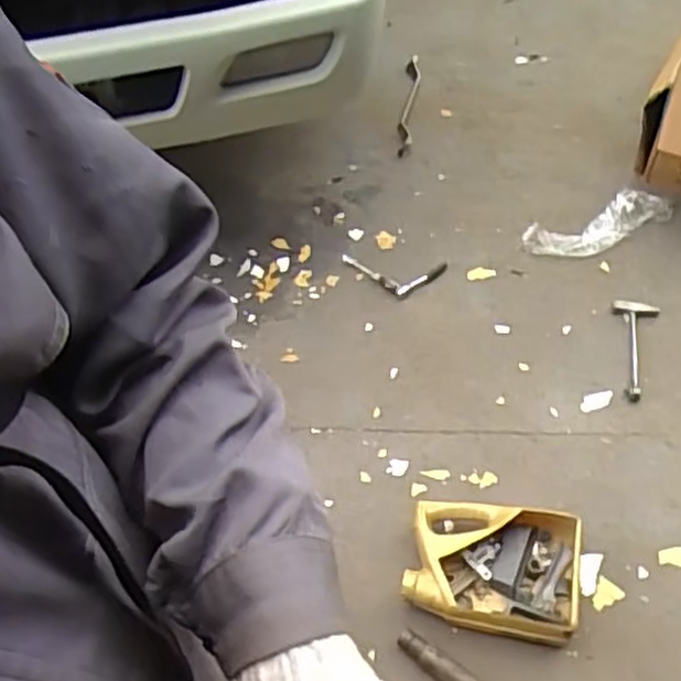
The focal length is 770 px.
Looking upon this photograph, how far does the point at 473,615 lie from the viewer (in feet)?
4.088

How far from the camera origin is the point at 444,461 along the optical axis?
1502mm

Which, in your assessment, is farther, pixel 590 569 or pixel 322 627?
pixel 590 569

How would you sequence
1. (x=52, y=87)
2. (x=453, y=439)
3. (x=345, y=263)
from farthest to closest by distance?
(x=345, y=263) > (x=453, y=439) > (x=52, y=87)

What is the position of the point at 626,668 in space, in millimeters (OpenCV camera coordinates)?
(467, 536, 1270)

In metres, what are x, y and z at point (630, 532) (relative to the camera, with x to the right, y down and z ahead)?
(0.522, 0.346, 1.394)

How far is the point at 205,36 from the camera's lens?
1.389m

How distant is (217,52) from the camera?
1.412 m

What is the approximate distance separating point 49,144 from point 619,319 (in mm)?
1507

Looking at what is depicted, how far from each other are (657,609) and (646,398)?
0.417 meters

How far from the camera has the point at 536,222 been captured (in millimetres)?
1834

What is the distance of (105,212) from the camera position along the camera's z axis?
0.326 metres

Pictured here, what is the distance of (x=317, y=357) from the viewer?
1.635 m

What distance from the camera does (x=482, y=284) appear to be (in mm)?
1741

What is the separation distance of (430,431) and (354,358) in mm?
234

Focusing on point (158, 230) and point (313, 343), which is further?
point (313, 343)

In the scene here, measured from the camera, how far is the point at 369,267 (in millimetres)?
1780

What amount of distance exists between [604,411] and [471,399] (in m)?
0.262

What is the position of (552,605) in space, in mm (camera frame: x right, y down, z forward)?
(359, 449, 1313)

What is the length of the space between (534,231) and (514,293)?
193 mm

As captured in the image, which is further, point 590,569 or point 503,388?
point 503,388

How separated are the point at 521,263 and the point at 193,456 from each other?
1.503 meters

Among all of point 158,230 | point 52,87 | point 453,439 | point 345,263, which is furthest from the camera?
point 345,263
